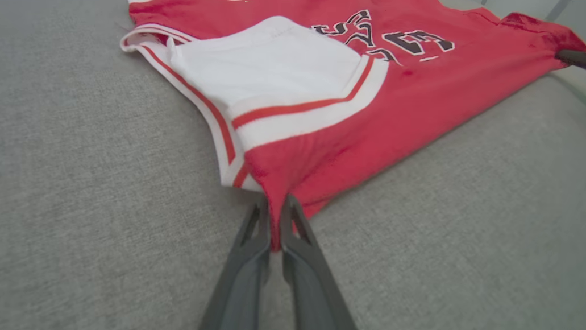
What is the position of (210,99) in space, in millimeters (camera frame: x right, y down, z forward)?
(-44, -35, 147)

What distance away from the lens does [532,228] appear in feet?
0.550

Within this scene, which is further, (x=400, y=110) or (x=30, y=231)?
(x=400, y=110)

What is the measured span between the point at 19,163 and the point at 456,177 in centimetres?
23.0

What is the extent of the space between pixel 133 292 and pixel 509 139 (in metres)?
0.266

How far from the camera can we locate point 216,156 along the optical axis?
0.456 ft

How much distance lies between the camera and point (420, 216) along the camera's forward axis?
14.8cm

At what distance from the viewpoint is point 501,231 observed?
6.23 inches

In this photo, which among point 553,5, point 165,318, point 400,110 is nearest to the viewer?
point 165,318

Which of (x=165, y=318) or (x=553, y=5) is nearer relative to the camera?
(x=165, y=318)

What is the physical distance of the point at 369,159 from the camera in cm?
15.4

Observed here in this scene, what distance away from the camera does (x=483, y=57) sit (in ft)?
0.862

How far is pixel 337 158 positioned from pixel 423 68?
13.4 centimetres

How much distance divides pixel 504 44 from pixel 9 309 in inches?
16.30

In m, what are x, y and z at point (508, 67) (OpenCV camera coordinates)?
(0.202, -0.091, 0.265)

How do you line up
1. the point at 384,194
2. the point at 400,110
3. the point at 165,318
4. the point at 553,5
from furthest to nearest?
the point at 553,5 → the point at 400,110 → the point at 384,194 → the point at 165,318

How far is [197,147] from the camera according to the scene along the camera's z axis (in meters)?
0.140

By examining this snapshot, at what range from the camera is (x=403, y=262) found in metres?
0.130

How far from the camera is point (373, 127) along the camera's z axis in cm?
16.8

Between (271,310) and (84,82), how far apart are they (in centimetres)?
16.0

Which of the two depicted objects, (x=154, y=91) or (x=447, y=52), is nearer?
(x=154, y=91)

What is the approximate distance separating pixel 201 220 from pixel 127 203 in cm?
3.2

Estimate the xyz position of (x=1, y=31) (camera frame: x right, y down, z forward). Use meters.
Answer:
(-0.201, -0.093, 0.175)
